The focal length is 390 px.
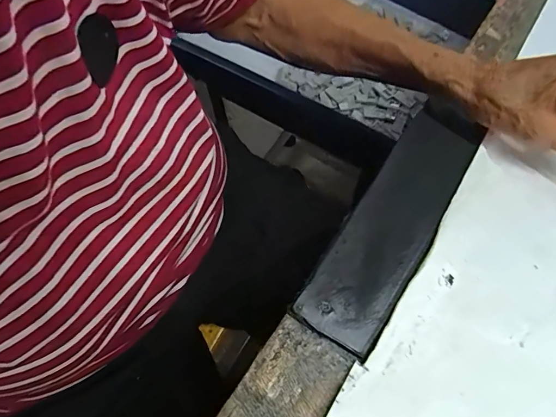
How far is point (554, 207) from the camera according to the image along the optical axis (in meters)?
0.287

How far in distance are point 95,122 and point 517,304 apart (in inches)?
11.47

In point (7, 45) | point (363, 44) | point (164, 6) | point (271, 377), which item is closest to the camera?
point (7, 45)

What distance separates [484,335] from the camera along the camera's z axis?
248 mm

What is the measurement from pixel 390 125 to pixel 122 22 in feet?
1.201

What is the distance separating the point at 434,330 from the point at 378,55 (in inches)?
8.27

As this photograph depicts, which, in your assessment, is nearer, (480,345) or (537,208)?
(480,345)

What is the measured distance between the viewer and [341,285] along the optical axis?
256mm

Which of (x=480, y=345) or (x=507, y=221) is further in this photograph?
(x=507, y=221)

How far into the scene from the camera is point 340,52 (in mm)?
324

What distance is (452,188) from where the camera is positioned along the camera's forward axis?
0.283m

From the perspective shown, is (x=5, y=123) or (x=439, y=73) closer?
(x=5, y=123)

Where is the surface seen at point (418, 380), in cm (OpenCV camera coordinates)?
(9.3, 11.3, 23.6)

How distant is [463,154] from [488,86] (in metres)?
0.051

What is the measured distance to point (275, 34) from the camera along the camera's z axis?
0.343 meters

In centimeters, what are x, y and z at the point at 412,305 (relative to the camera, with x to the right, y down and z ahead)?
(9.4, 6.8, 25.7)

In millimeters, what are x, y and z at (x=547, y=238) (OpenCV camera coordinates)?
(203, 23, 275)

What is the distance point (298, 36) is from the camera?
33.4cm

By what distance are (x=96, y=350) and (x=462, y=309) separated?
258 mm

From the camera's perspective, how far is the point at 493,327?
25.0cm

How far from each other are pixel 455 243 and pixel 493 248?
0.095 ft

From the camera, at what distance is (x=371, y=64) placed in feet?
1.035

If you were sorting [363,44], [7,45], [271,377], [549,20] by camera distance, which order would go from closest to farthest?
[7,45] → [271,377] → [363,44] → [549,20]
